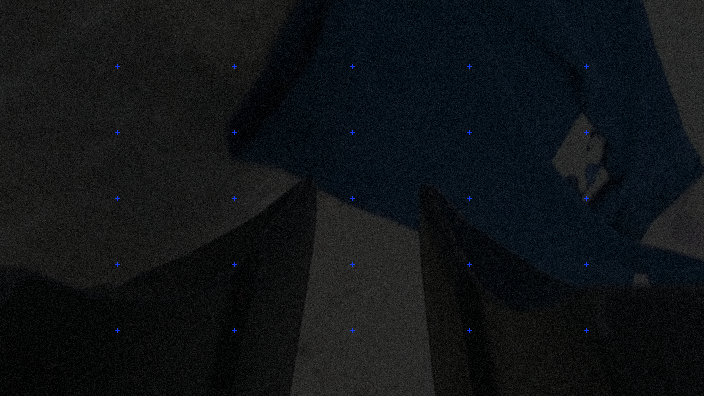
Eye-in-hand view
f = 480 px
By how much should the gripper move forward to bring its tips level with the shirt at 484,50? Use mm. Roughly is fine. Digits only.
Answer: 118
